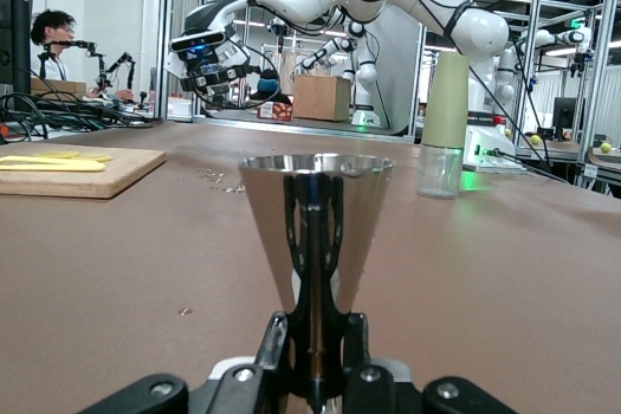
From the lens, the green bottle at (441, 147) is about 29 in away.
